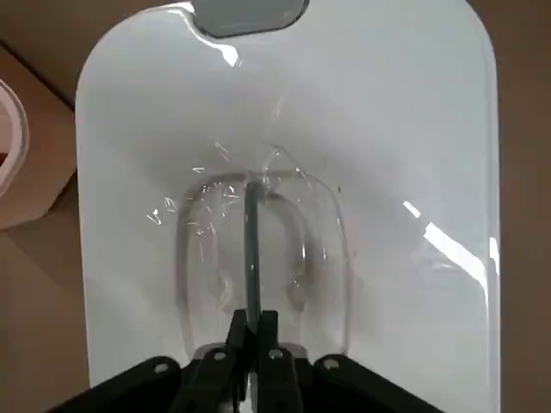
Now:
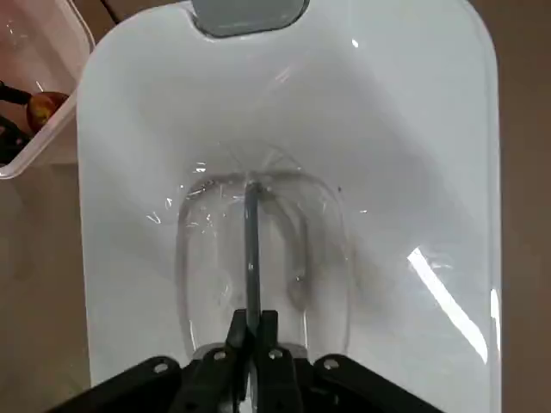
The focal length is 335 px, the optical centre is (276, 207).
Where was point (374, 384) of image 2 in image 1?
on the gripper
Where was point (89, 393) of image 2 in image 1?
on the gripper
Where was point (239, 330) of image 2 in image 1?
on the gripper
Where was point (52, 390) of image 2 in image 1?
out of view
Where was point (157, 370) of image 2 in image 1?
on the gripper
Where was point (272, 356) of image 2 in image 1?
on the gripper
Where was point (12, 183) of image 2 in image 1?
out of view
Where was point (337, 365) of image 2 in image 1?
on the gripper
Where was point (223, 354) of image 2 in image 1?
on the gripper
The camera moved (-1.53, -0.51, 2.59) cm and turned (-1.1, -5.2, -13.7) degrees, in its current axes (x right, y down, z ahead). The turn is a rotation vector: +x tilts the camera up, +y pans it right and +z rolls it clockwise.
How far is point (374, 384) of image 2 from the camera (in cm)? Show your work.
Same point in image 1: it moves with the camera, so can't triangulate
Estimated depth ≈ 9.2 cm
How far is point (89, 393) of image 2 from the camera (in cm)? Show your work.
Same point in image 1: it moves with the camera, so can't triangulate
Estimated depth ≈ 9.2 cm
